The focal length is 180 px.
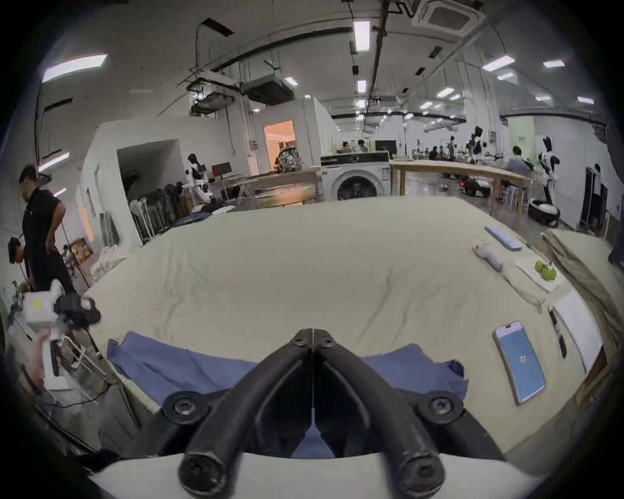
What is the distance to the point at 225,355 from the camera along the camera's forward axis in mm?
276

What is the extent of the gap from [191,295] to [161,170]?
6315 mm

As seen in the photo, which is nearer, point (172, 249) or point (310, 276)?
point (310, 276)

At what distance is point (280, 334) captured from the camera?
312 millimetres

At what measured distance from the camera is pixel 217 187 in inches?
207.53

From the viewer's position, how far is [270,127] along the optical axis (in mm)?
5854

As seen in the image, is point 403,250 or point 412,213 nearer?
point 403,250

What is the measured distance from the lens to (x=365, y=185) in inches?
59.37

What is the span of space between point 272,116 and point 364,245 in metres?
7.04

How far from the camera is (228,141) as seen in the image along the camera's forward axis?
5.43 m

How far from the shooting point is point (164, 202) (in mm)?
3993

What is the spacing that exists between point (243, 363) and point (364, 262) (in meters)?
0.37

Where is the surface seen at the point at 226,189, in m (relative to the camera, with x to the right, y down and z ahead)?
(-2.704, -1.907, 5.277)

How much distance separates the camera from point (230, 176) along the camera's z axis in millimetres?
5505

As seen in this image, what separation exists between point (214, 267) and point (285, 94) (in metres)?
6.54

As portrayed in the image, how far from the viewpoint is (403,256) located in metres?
0.47

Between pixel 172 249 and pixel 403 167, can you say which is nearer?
pixel 172 249

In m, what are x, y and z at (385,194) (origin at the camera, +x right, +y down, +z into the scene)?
(0.647, -0.483, 1.490)

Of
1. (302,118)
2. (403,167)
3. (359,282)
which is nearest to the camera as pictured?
(359,282)

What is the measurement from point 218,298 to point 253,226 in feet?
1.71

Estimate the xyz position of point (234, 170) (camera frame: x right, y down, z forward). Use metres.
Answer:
(-2.773, -2.839, 5.900)

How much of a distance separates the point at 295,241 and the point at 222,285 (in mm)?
287

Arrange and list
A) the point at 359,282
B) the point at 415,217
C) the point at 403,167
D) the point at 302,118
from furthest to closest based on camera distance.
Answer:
the point at 302,118, the point at 403,167, the point at 415,217, the point at 359,282
